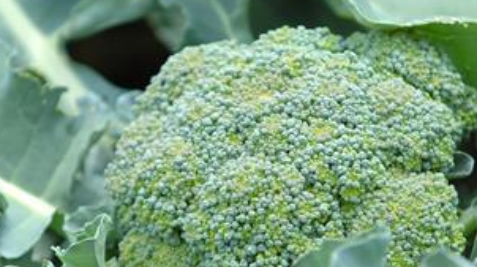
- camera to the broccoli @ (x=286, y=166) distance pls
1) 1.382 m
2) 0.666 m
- 2
